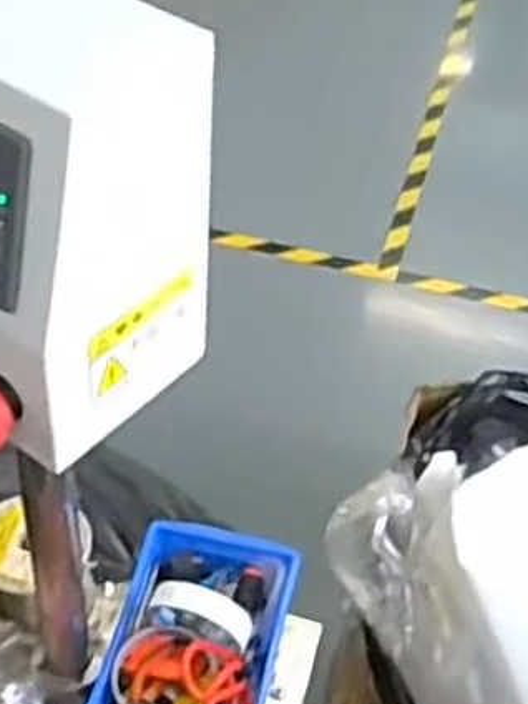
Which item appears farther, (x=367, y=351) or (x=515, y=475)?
(x=367, y=351)

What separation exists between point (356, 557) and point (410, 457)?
15.2 cm

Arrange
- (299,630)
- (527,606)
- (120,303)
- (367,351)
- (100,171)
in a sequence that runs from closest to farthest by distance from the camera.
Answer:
(100,171), (120,303), (299,630), (527,606), (367,351)

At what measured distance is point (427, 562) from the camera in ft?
3.799

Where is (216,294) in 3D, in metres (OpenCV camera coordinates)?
(-0.103, -0.123, 2.428)

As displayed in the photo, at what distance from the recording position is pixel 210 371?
249.3 centimetres

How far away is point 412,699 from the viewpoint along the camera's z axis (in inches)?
41.73

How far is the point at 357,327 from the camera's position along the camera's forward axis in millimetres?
2430

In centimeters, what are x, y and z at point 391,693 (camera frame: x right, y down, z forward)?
(12.6, 33.8, 109.0)

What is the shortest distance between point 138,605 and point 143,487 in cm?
69.6

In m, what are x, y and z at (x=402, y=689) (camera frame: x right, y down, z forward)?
(0.135, 0.329, 1.075)

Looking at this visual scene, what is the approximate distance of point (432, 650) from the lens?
1084 mm

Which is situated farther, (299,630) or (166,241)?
(299,630)

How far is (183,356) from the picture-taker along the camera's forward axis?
618 millimetres

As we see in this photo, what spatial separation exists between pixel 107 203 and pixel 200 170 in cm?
7.1

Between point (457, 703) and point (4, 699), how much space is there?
1.488 ft

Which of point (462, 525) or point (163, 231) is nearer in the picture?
point (163, 231)

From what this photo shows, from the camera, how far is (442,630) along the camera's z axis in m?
1.118

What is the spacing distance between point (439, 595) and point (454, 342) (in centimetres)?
128.3

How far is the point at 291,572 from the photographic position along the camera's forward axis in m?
0.926

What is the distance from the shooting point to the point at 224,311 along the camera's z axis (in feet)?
8.001

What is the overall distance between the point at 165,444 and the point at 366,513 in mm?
1359

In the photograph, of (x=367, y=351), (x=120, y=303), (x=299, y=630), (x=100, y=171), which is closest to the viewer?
(x=100, y=171)
